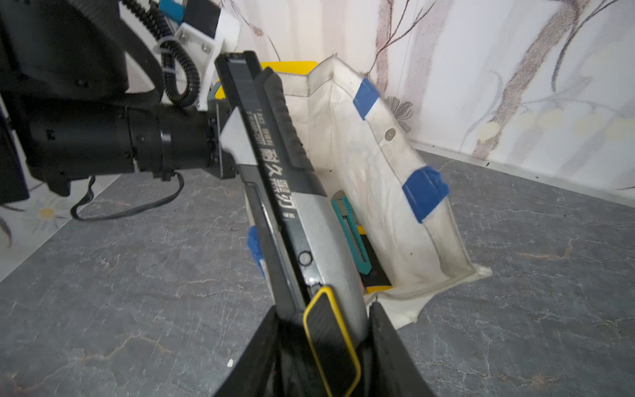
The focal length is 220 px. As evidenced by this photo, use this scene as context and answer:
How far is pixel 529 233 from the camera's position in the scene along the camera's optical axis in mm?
403

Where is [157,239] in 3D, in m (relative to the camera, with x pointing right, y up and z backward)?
(-0.326, -0.086, -0.443)

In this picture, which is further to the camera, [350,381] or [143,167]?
[143,167]

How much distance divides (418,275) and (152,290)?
434mm

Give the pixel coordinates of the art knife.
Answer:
(284, 192)

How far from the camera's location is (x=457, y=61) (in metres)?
0.415

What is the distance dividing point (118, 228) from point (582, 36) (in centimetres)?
87.0

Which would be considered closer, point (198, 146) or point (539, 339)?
point (198, 146)

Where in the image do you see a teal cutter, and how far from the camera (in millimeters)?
(352, 227), 391 millimeters

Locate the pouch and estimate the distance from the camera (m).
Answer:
(388, 206), 0.245 m

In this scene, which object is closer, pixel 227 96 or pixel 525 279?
pixel 227 96

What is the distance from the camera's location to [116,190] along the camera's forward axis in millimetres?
520

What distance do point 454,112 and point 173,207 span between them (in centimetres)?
63.4

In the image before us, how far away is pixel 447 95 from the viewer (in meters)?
0.460

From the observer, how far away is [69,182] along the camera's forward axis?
0.525 ft

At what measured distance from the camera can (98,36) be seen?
13.1cm

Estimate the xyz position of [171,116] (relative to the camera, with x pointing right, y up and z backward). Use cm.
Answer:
(-12.1, 5.8, -18.1)

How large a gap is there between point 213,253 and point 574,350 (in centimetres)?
57.3

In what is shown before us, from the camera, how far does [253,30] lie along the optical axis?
0.539 meters

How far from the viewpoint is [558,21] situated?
331mm
